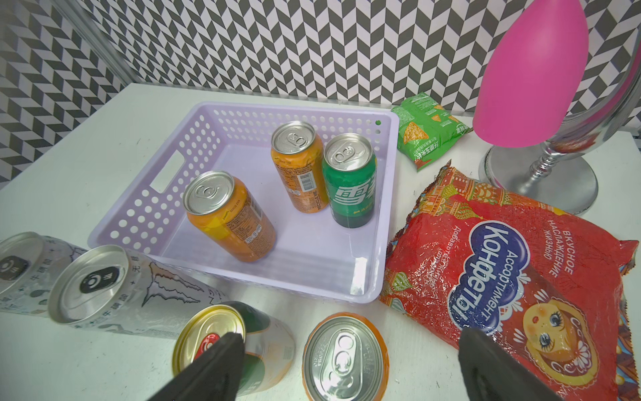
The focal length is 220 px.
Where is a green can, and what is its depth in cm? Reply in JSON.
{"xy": [348, 155], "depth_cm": 24.5}
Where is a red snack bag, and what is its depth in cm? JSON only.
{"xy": [495, 263], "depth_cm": 24.5}
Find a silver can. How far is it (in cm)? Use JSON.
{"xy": [117, 291], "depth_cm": 15.9}
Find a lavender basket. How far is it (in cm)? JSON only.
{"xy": [326, 259], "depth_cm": 30.8}
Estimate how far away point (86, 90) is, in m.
0.565
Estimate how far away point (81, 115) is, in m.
0.566
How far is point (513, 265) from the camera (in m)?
0.242
